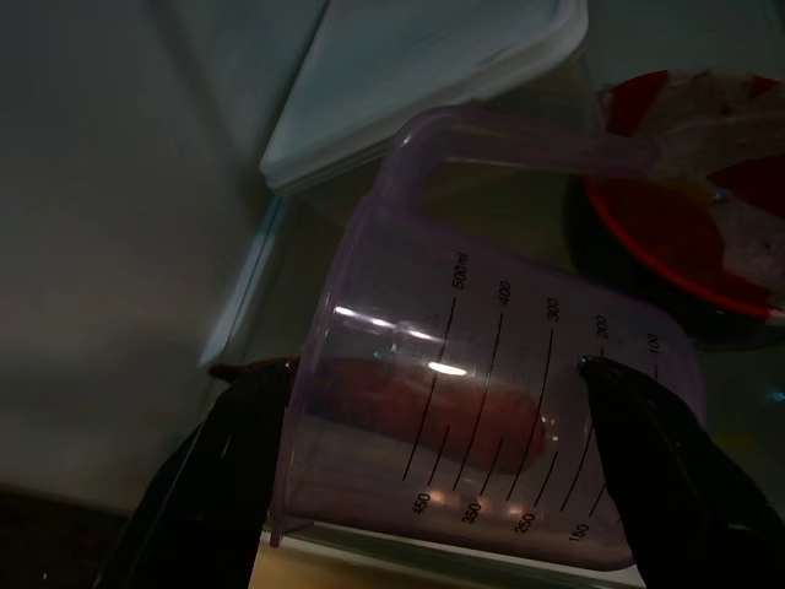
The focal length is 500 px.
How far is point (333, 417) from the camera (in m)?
0.106
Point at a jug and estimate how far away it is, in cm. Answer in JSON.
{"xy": [437, 426], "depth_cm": 10.8}
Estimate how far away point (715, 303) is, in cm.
16.1
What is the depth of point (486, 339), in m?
0.113
